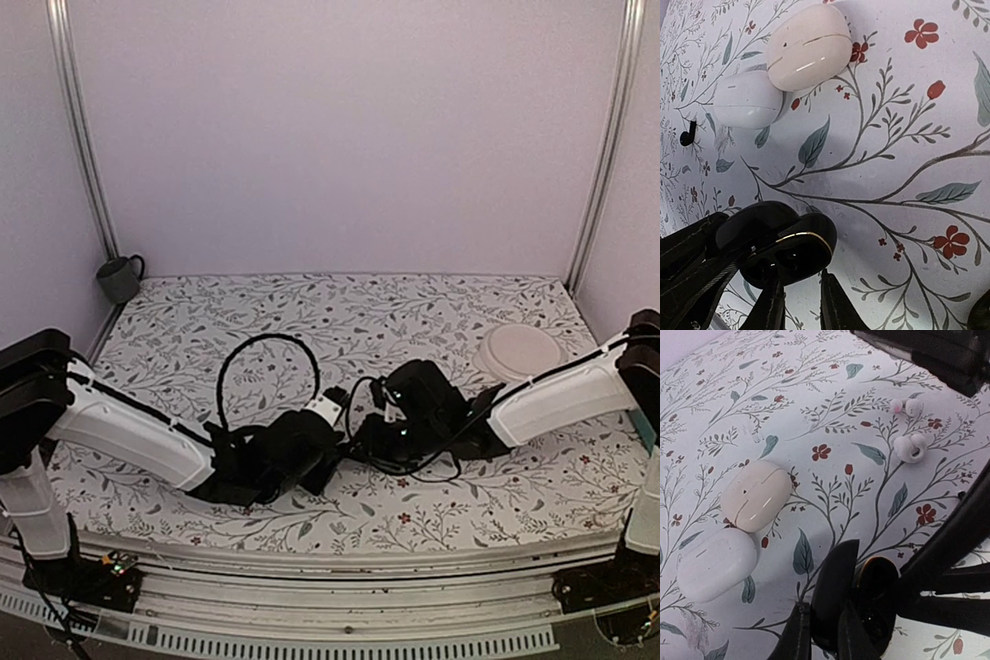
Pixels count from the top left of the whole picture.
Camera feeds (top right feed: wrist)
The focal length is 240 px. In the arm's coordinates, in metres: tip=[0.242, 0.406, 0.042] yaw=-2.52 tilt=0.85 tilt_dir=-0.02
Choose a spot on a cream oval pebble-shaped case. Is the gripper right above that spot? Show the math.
Cream oval pebble-shaped case: pixel (807, 47)
Spot straight below the gripper: (844, 260)
Gap right in the image ≈ -0.002 m
Gap up in the image ≈ 0.109 m
Image right, in the arm's axes = (cos(yaw), sin(yaw)) = (cos(-2.52), sin(-2.52)) = (-0.813, -0.582)
Image up, in the arm's axes = (-sin(yaw), cos(yaw)) = (0.582, -0.813)
Move = gap right × image right + gap up × image up = -0.002 × (-0.813, -0.582) + 0.109 × (0.582, -0.813) = (0.065, -0.087) m
Goal = tip + move = (0.242, 0.406) + (0.065, -0.087) = (0.307, 0.319) m
Distance to move = √(0.065² + (-0.087)²) = 0.109 m
Lined up (within 0.02 m)? 0.109 ≥ 0.02, so no
